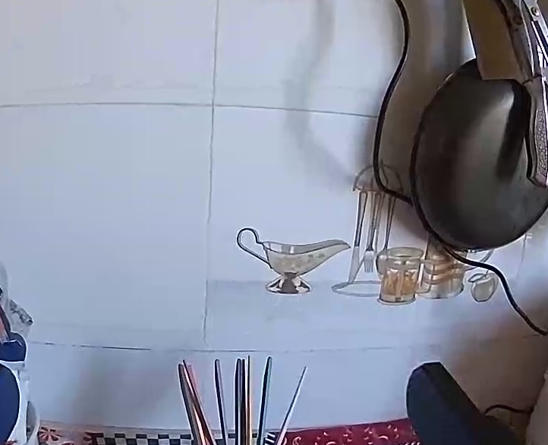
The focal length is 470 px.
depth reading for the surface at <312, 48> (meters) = 0.488
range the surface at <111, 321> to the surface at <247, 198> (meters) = 0.219
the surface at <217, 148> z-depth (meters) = 0.498
